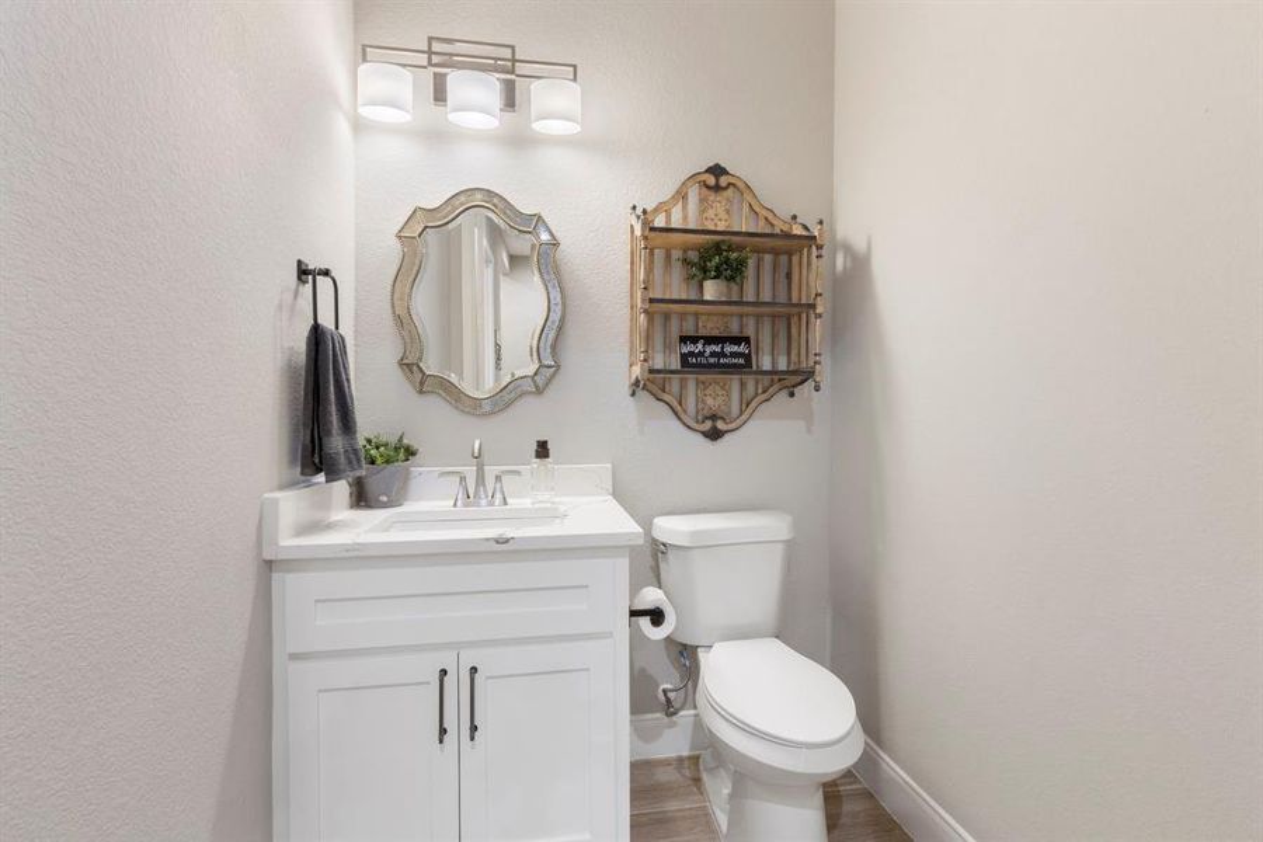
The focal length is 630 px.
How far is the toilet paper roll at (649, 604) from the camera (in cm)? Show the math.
Opposite edges: (653, 586), (653, 640)
Physical size ≈ 14.3 cm
Size in the image = 640 - 586 = 54 px
Distance = focal length * physical size / size in the image = 630 * 14.3 / 54 = 166.8 cm
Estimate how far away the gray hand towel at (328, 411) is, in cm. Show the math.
Opposite edges: (332, 327), (331, 481)
Physical size ≈ 36.2 cm
Size in the image = sqrt((332 - 331)^2 + (481 - 327)^2) = 154 px
Distance = focal length * physical size / size in the image = 630 * 36.2 / 154 = 148.1 cm
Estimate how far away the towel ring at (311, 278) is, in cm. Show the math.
Opposite edges: (298, 259), (338, 331)
Physical size ≈ 19.9 cm
Size in the image = sqrt((338 - 298)^2 + (331 - 259)^2) = 82 px
Distance = focal length * physical size / size in the image = 630 * 19.9 / 82 = 152.9 cm
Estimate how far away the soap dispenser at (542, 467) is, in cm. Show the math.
Opposite edges: (542, 439), (542, 502)
Physical size ≈ 19.9 cm
Size in the image = 502 - 439 = 63 px
Distance = focal length * physical size / size in the image = 630 * 19.9 / 63 = 199.0 cm
